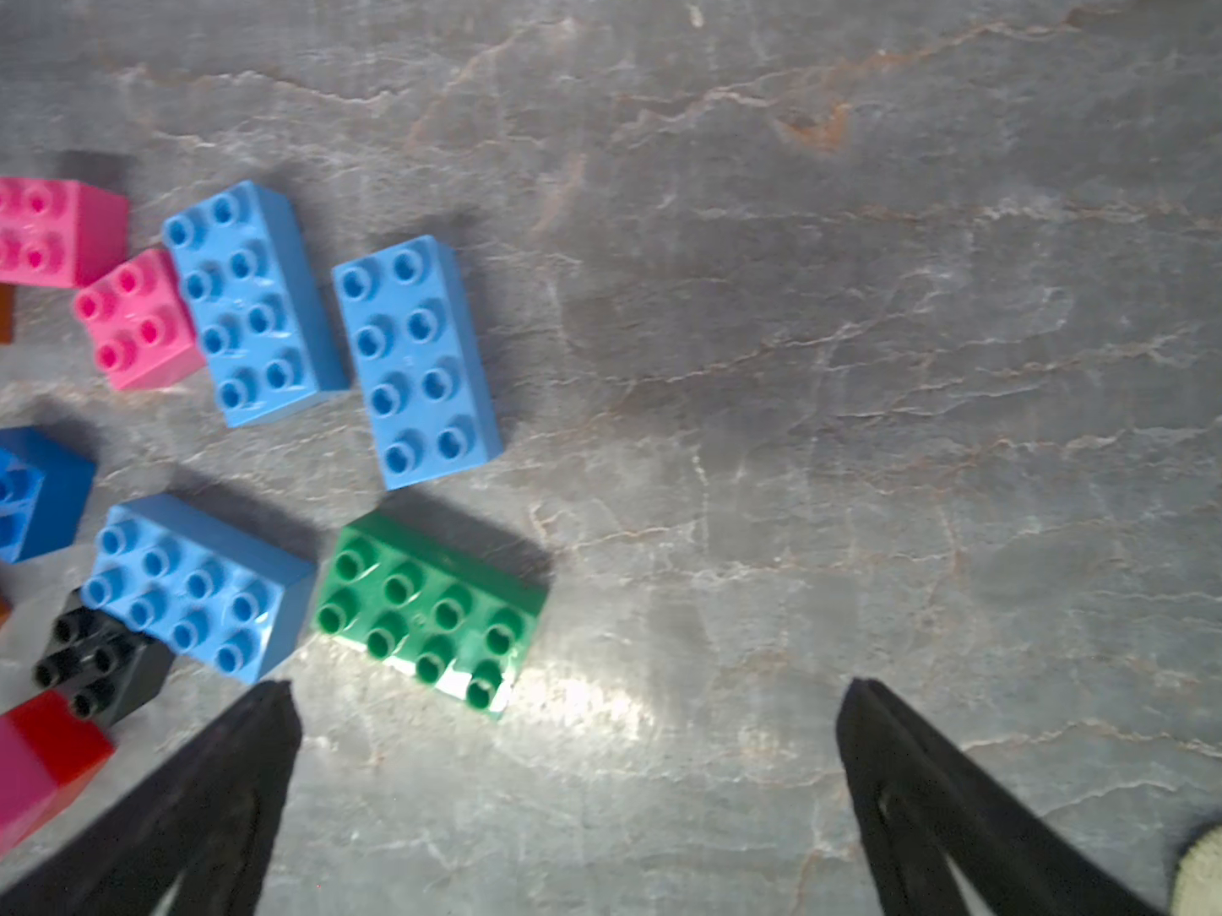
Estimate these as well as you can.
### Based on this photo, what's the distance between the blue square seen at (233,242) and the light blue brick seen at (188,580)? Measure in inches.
3.8

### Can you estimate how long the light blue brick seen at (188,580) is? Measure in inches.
2.7

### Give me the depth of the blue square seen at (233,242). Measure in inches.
6.7

